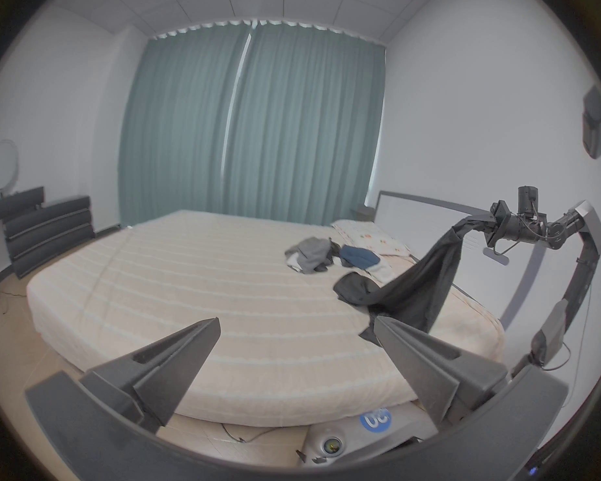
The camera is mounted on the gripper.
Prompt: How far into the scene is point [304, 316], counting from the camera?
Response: about 48.4 centimetres

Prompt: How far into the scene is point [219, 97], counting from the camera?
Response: about 138.3 centimetres

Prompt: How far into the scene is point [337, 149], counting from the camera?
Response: about 173.1 centimetres

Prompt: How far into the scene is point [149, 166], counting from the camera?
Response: about 151.1 centimetres

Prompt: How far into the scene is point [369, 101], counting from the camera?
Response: about 155.0 centimetres

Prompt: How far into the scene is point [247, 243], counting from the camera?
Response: about 94.3 centimetres

